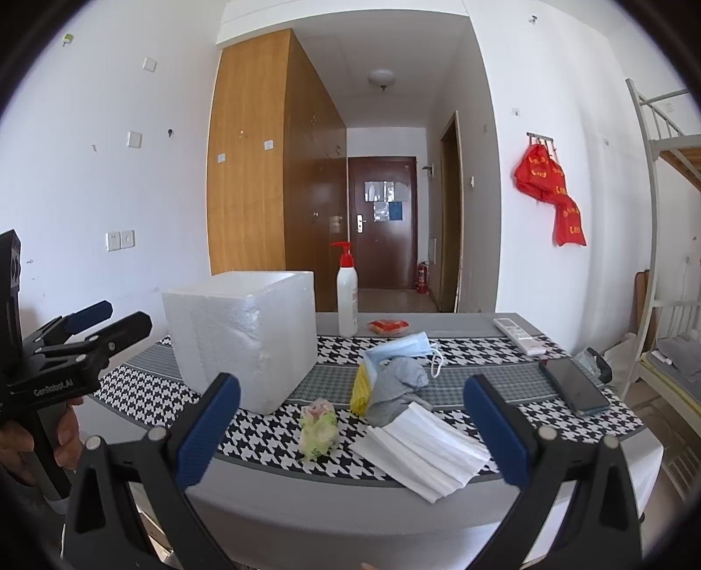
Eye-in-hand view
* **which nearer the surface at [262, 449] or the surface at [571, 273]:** the surface at [262, 449]
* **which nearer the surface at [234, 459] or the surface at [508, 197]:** the surface at [234, 459]
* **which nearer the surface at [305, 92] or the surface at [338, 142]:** the surface at [305, 92]
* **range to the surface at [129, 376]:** 0.37 meters
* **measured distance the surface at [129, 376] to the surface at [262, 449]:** 0.35 meters
